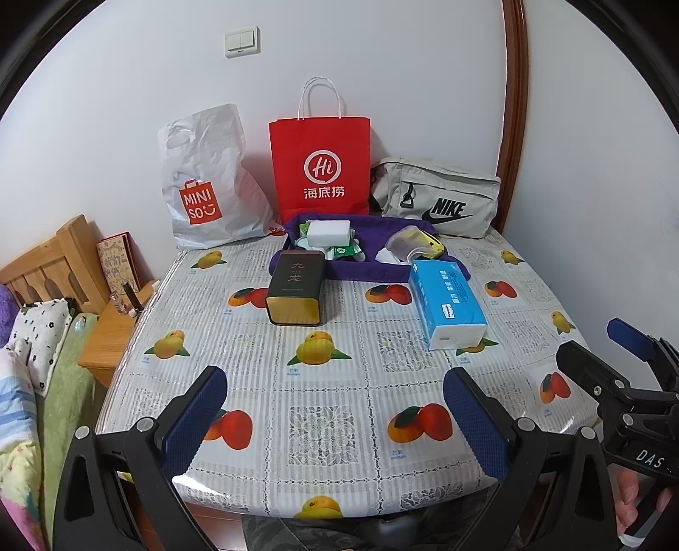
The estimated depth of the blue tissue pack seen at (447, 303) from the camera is 36 cm.
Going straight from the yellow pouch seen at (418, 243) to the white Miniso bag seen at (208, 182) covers 45 cm.
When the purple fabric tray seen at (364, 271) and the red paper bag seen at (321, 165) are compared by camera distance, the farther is the red paper bag.
